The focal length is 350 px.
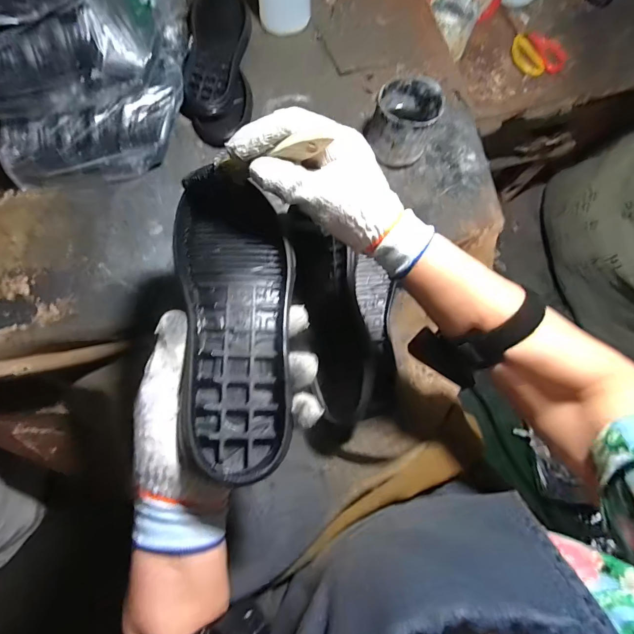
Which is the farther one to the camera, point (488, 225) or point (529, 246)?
point (529, 246)

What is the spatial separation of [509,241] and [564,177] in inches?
8.80

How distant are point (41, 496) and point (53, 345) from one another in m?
0.631

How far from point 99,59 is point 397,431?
1.931ft

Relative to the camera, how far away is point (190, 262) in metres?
0.299

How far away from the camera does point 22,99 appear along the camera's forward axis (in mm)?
431

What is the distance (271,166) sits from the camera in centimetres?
27.6

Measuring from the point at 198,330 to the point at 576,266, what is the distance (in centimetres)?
106.1

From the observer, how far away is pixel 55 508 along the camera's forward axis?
920mm

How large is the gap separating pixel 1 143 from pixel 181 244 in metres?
0.382

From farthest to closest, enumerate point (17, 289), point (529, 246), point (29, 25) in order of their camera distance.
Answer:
point (529, 246) > point (17, 289) > point (29, 25)

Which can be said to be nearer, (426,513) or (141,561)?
(141,561)

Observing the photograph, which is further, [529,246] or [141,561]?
[529,246]

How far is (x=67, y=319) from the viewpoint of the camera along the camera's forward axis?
1.530ft

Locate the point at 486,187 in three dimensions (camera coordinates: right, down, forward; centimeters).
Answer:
(26.6, -20.5, 56.8)

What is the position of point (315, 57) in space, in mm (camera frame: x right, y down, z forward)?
(-5, -470, 638)

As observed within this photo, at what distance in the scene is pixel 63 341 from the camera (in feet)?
1.523

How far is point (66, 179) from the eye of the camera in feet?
1.700

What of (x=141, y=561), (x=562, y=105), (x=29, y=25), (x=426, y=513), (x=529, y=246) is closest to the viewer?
(x=141, y=561)

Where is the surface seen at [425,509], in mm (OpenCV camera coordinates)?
(99, 178, 333)

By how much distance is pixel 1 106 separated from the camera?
0.430 meters

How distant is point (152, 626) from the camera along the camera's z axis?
0.237m

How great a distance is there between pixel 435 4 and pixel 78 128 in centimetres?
66.9
